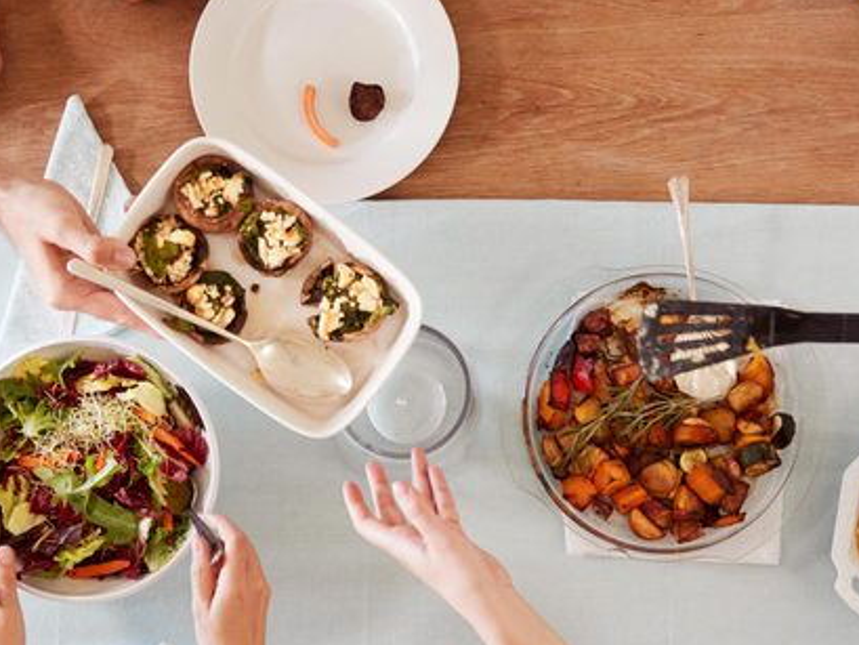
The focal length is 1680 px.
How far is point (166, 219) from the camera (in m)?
1.605
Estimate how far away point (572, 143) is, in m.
1.762
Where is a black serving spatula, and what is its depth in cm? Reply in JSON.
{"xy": [765, 324], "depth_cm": 150.4}
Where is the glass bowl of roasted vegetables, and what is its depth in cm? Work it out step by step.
Location: (654, 427)
Opposite edges: (542, 337), (761, 515)
Size in pixels = √((761 − 542)² + (515 − 337)²) = 282 px
Physical size ≈ 27.5 cm
Distance from the camera = focal length × physical size / size in pixels = 1680 × 27.5 / 282 = 163.8 cm
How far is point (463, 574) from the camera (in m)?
1.483
